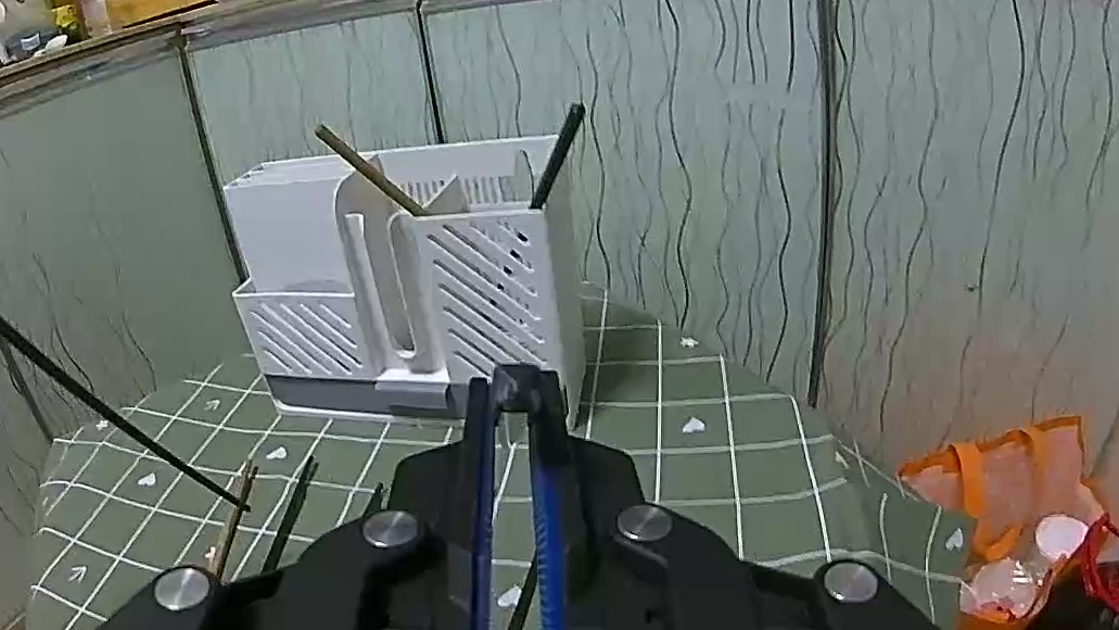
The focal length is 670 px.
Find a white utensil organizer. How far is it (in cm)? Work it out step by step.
Position in the image: (369, 306)
Edges: (393, 149), (417, 411)
Apparent size = √((417 − 393)² + (411 − 149)²) = 263 px
Actual size ≈ 18.7 cm
Distance from the camera = focal length × actual size / apparent size = 670 × 18.7 / 263 = 47.6 cm
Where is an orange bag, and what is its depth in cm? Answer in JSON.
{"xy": [1014, 478], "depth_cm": 51.8}
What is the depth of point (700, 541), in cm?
7.7
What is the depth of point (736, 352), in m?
0.755
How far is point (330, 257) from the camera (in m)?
0.444
